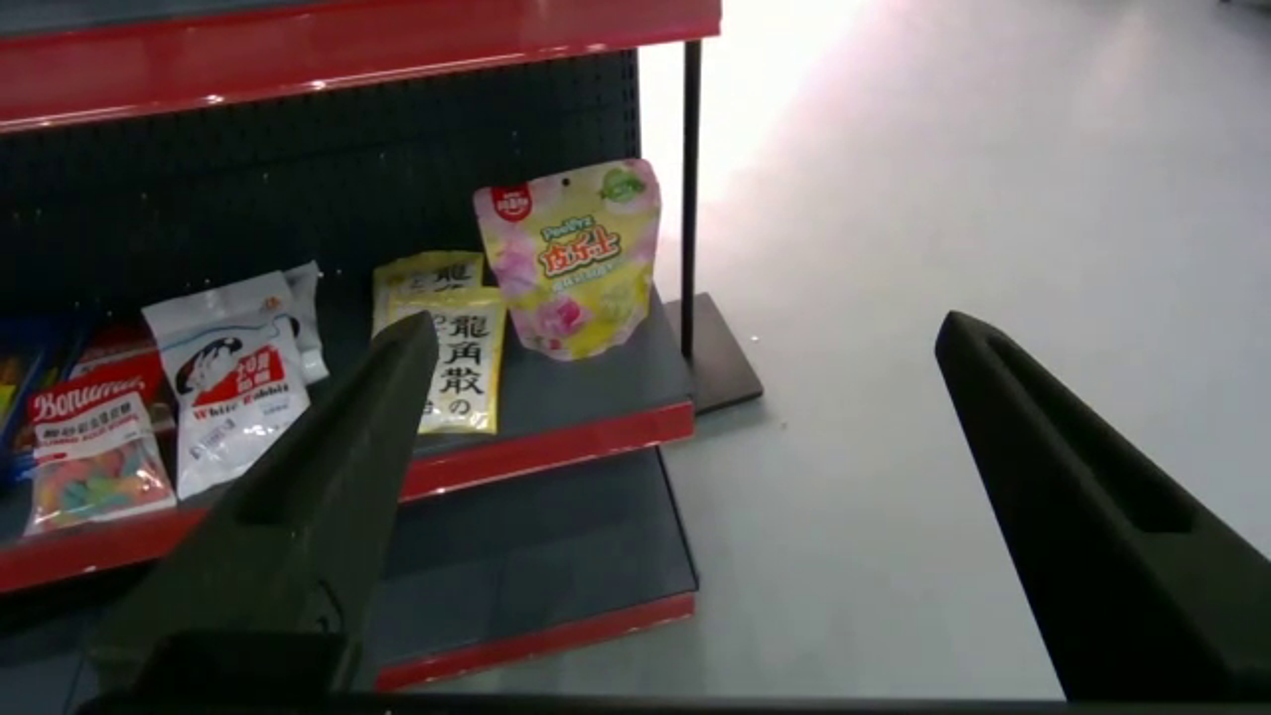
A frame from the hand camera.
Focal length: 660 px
Q: Tell me the width of the pink-yellow snack pouch at column 570, row 221 in the real world.
A: approx. 16cm
Q: Can you measure the red shelf lip at column 169, row 66 to the pink-yellow snack pouch at column 570, row 221?
A: approx. 34cm
Q: Depth-wise, the pink-yellow snack pouch at column 570, row 221 or the red shelf lip at column 169, row 66: which comes first?
A: the red shelf lip
